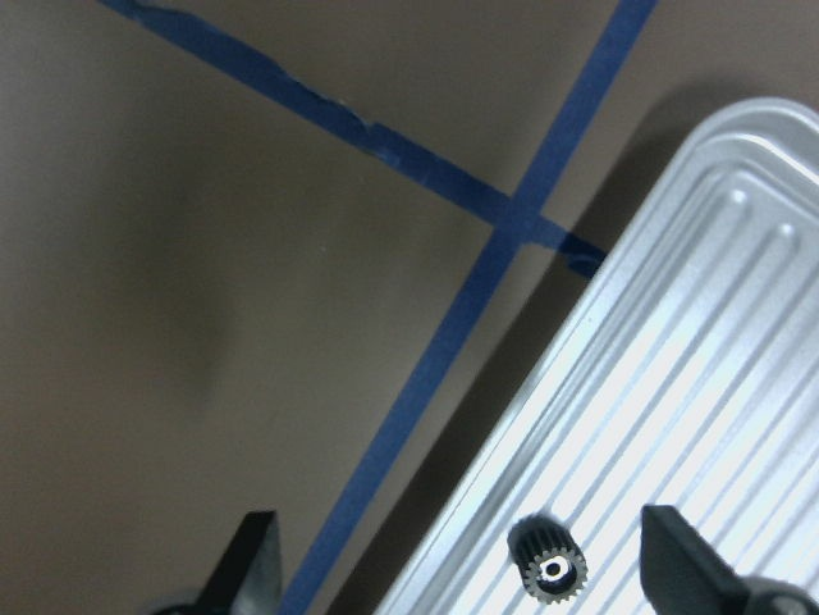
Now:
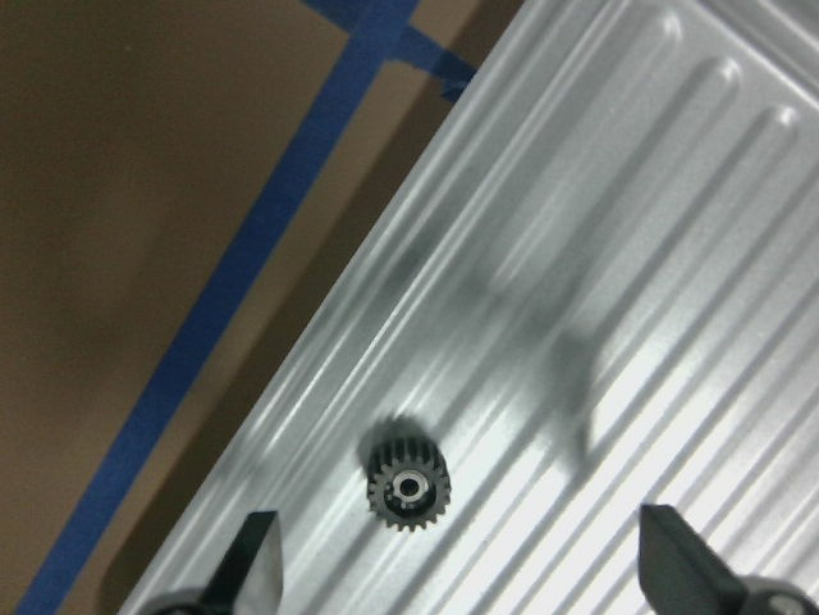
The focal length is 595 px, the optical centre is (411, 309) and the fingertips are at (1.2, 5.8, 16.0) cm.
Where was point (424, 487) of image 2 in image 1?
[565, 567]
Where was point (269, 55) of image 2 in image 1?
[431, 246]
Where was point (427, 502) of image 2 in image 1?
[569, 580]
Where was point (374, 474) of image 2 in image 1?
[528, 562]
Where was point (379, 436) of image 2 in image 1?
[524, 527]
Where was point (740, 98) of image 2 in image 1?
[800, 253]
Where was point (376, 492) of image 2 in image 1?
[531, 577]
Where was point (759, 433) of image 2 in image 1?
out of view
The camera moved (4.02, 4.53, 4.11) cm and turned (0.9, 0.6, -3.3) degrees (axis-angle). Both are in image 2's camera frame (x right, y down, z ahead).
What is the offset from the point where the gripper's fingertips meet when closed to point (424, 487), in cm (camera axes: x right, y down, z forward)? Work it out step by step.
Match in image 1: (565, 567)
Lens distortion: small
Corrected for the turn = (565, 567) rotated by (-0.9, -0.6, 3.3) degrees = (544, 586)
Shift in x = 544 - 424 = 120 px
Pixels from centre = 544 - 411 = 133 px
Depth = (focal length * move right - pixels from centre * move ahead) / shift = (595 * 4.02 - 133 * 4.11) / 120 = (2391.9 - 546.63) / 120 = 1845.27 / 120 = 15.4 cm
Right of the camera = (x - centre x) * depth / focal length = (424 - 411) * 15.4 / 595 = 0.3 cm
Down from the camera = (y - centre y) * depth / focal length = (487 - 309) * 15.4 / 595 = 4.6 cm
From the fingertips = (right, down, depth) - fingertips = (0.3, 4.6, 15.4) - (1.2, 5.8, 16.0) = (-0.9, -1.2, -0.6) cm
Would the fingertips close on that exact spot? maybe
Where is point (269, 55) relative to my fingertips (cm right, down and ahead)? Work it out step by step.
Match in image 1: (431, 246)
Lens distortion: small
Corrected for the turn = (431, 246) rotated by (-0.9, -0.6, 3.3) degrees = (428, 257)
Shift in y = 257 - 55 = 202 px
Pixels from centre = 257 - 309 = -52 px
Depth = (focal length * move down - pixels from centre * move ahead) / shift = (595 * 4.53 - (-52) * 4.11) / 202 = (2695.35 - (-213.72)) / 202 = 2909.07 / 202 = 14.4 cm
Right of the camera = (x - centre x) * depth / focal length = (269 - 411) * 14.4 / 595 = -3.4 cm
Down from the camera = (y - centre y) * depth / focal length = (55 - 309) * 14.4 / 595 = -6.1 cm
From the fingertips = (right, down, depth) - fingertips = (-3.4, -6.1, 14.4) - (1.2, 5.8, 16.0) = (-4.6, -11.9, -1.6) cm
Would the fingertips close on that exact spot? no
